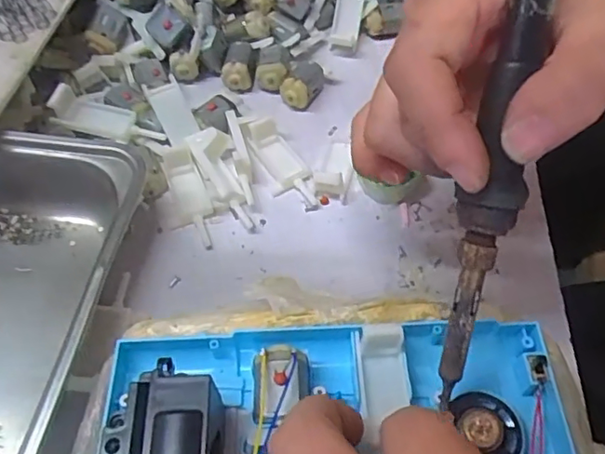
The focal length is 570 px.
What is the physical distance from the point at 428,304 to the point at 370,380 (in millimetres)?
38

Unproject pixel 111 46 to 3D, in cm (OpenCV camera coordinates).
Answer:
(-11.2, -10.6, 33.6)

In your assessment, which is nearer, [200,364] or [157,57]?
[200,364]

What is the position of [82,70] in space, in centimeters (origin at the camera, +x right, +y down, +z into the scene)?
(-12.8, -9.1, 33.3)

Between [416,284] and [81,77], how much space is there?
226mm

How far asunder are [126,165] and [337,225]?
0.356ft

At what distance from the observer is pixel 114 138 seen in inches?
12.06

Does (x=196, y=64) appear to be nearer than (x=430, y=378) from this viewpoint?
No

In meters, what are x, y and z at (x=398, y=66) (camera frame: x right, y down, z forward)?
(0.029, -0.049, 0.169)

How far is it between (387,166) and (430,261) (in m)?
0.081

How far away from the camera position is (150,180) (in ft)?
0.973

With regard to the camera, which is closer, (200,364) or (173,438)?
(173,438)

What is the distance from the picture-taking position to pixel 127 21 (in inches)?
13.66

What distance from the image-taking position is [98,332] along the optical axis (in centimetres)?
25.6

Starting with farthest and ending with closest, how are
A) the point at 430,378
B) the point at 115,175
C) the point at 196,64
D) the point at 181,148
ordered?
the point at 196,64 → the point at 181,148 → the point at 115,175 → the point at 430,378

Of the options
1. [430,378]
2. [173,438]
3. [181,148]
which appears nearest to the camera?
[173,438]

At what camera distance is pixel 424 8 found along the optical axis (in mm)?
171

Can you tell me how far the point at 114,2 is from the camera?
0.343 meters

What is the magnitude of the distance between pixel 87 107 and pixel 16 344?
0.129 m

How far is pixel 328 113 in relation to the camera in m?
0.344

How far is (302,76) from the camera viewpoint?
332mm

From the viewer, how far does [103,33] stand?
33.5cm

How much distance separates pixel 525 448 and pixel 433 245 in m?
0.113
